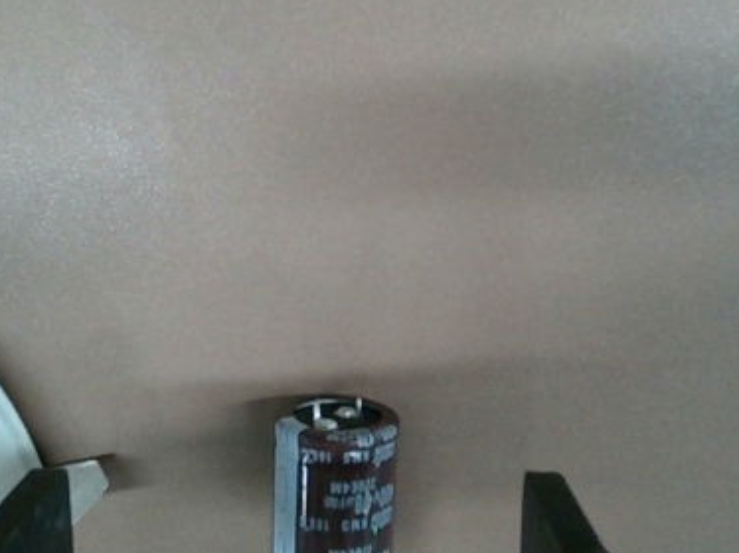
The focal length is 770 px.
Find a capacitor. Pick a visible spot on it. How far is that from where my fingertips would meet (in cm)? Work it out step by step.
Where the fingertips would meet: pixel (296, 512), depth ≈ 16.4 cm
Capacitor: pixel (334, 443), depth ≈ 17.2 cm
Ahead = object depth - fingertip depth = 17.2 - 16.4 = 0.8 cm
Right of the fingertips ≈ 0.8 cm
Down from the fingertips ≈ -1.3 cm
Distance = sqrt(ahead^2 + right^2 + down^2) = sqrt(0.8^2 + 0.8^2 + (-1.3)^2) = 1.7 cm
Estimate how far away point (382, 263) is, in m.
0.196
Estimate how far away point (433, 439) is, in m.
0.201
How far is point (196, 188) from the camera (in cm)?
19.5
